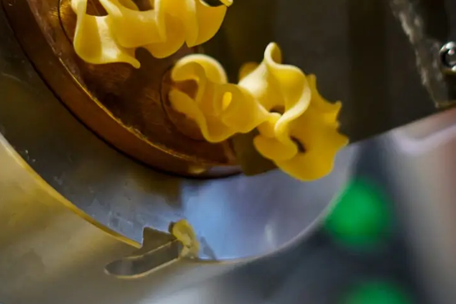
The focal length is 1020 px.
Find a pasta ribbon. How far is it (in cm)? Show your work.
Position in the image: (263, 111)
Edge pixels: (172, 72), (343, 146)
Size in pixels = √((343 - 172)² + (146 - 72)²) = 186 px
Physical size ≈ 4.4 cm
Depth = focal length · physical size / size in pixels = 1020 · 4.4 / 186 = 24.1 cm
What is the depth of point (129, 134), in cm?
23.2
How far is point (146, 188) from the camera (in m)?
0.238
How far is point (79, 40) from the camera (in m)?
0.220
